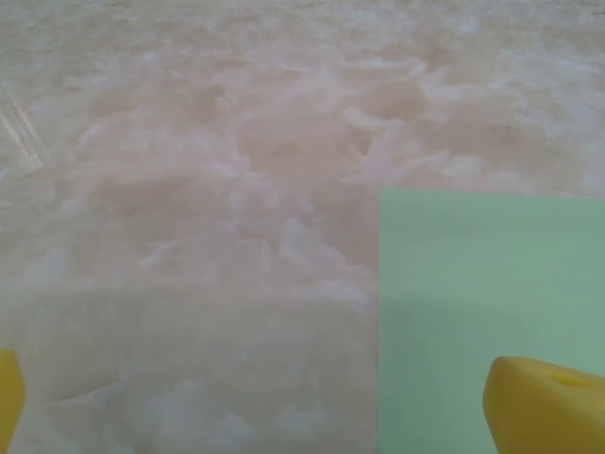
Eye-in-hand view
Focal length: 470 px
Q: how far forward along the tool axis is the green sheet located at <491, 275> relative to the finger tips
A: Around 8.9 centimetres.
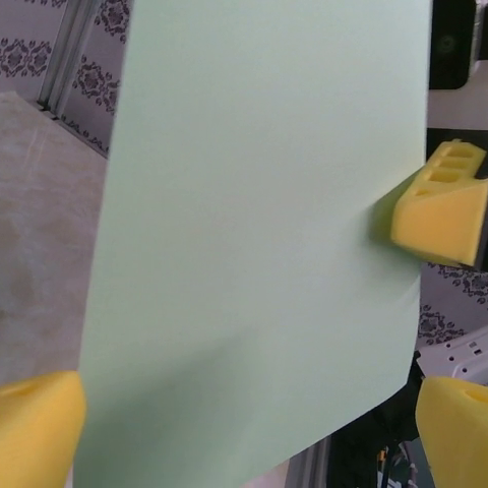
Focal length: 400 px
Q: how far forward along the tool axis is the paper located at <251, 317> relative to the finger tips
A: Around 2.2 centimetres.
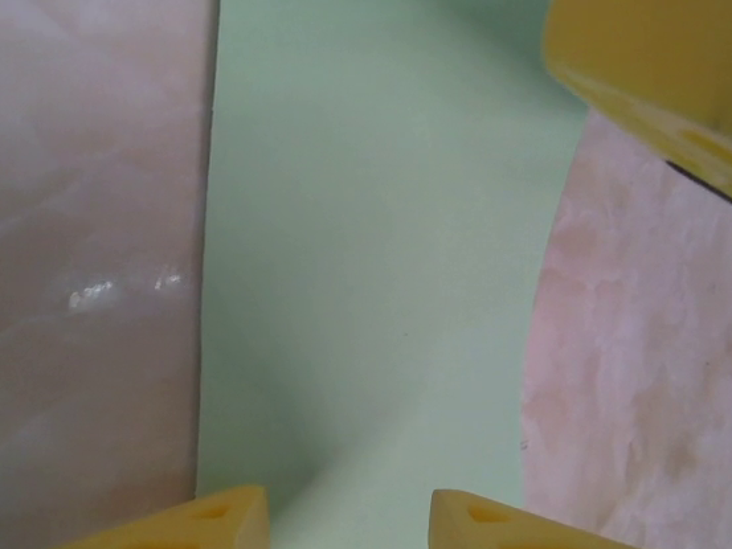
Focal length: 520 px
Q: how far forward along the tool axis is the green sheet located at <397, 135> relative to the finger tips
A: Around 5.8 centimetres.
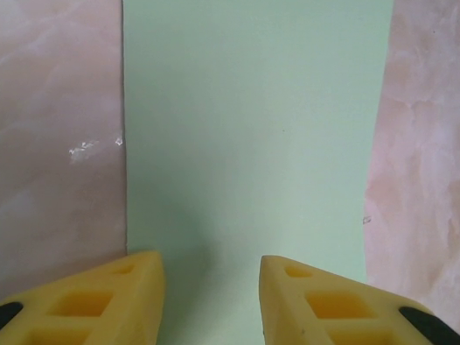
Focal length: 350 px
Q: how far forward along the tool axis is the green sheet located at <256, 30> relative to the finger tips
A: Around 5.0 centimetres.
